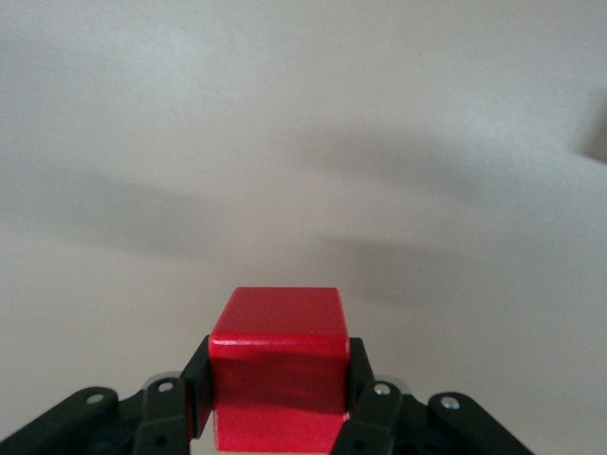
Prompt: How far off is point (578, 34) from whoever took this picture? [inches] Use a full sentence.
Response: From the lens, point (578, 34) is about 10.4 inches away.

Prompt: How far off is point (113, 238) from whoever took this picture? [inches] Use a full sentence.
Response: From the lens, point (113, 238) is about 12.4 inches away.

Prompt: How far off is point (47, 420) from whoever took this picture? [inches] Use a full sentence.
Response: From the lens, point (47, 420) is about 3.8 inches away.

Prompt: How far off is point (496, 157) from whoever took this picture? [inches] Use a full sentence.
Response: From the lens, point (496, 157) is about 11.5 inches away.

Prompt: How far off is point (196, 286) from whoever took this picture? [inches] Use a full sentence.
Response: From the lens, point (196, 286) is about 12.9 inches away.

Prompt: How far off is point (584, 210) from whoever took this picture? [inches] Use a full sentence.
Response: From the lens, point (584, 210) is about 12.1 inches away.

Prompt: From the camera, how far is point (321, 218)? [inches] Use a full sentence.
Response: From the viewpoint of this photo, point (321, 218) is 12.1 inches away.

Prompt: how far point (584, 210) from point (47, 420)
[inches] Use a full sentence.
Response: The vector from point (584, 210) to point (47, 420) has a length of 14.8 inches.

